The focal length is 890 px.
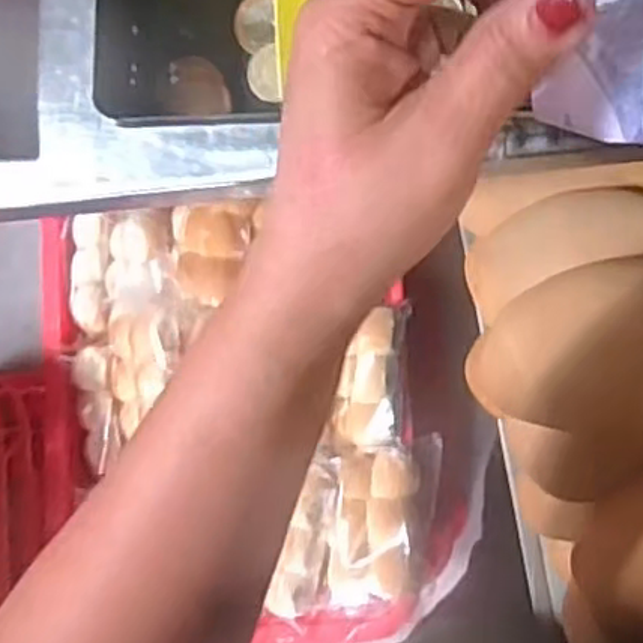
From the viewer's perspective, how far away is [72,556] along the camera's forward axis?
30.4cm

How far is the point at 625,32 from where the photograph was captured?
0.781 ft

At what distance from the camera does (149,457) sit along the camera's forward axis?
0.288 metres

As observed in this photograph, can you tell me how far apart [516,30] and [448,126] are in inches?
1.19

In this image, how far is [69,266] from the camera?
0.954 m

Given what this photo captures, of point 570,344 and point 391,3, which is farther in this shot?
point 570,344

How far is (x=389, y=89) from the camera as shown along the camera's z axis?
0.758 feet

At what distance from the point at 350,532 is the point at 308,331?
2.024 feet

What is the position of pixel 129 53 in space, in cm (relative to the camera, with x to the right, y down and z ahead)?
(-7.9, -11.4, 38.5)

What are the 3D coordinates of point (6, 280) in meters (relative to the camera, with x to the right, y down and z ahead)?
(-0.432, -0.067, 1.366)

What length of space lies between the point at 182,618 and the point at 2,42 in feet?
0.857

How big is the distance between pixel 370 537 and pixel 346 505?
1.45 inches

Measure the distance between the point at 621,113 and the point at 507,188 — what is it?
0.318m

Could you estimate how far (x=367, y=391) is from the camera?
0.841 metres

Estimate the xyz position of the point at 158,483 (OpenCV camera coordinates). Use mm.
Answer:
(-45, 46, 284)

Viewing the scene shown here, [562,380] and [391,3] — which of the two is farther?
[562,380]

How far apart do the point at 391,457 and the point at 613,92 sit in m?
0.621

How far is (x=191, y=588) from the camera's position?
0.953 ft

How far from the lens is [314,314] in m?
0.252

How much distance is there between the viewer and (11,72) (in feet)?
1.359
